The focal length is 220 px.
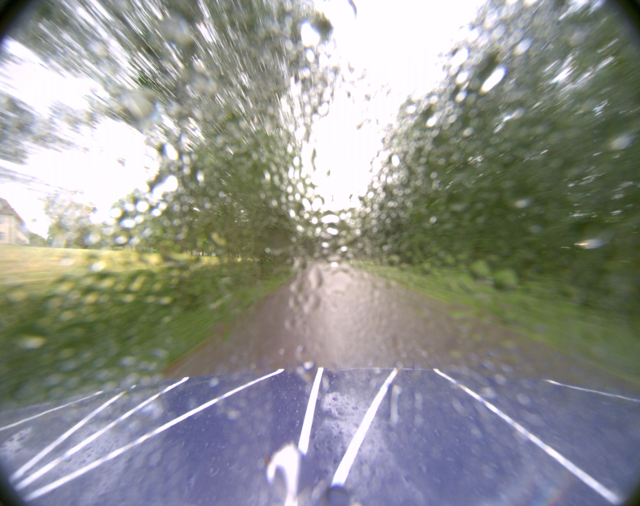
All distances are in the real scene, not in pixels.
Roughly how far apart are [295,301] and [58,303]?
5.82 m

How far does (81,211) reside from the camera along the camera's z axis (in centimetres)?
4986

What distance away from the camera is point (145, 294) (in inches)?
271

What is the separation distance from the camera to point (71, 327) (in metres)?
4.11

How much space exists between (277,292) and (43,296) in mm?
6873

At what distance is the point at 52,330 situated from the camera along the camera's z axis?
13.1 ft

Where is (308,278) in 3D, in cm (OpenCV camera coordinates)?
(-93, 161, 1595)

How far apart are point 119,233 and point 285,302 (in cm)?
7242

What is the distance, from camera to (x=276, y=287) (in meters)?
11.9

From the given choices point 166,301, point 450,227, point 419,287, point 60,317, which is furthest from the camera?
point 450,227

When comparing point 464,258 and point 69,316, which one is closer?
point 69,316

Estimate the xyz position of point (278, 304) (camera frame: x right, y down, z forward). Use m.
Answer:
(-1.47, 1.68, 7.79)

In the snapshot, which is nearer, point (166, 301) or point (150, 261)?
point (166, 301)

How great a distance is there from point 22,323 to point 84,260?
60.4 ft

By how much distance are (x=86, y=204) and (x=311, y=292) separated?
66.7 metres

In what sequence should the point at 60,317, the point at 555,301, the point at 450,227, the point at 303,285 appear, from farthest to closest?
1. the point at 450,227
2. the point at 303,285
3. the point at 555,301
4. the point at 60,317

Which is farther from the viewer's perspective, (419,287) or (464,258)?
(464,258)

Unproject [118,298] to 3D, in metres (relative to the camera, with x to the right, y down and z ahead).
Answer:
(-5.49, 1.16, 6.10)

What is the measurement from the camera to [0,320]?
4194 mm

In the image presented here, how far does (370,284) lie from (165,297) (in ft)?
30.6

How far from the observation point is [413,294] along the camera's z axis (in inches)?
369

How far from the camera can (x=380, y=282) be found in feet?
42.6

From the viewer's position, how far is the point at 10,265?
41.3 ft
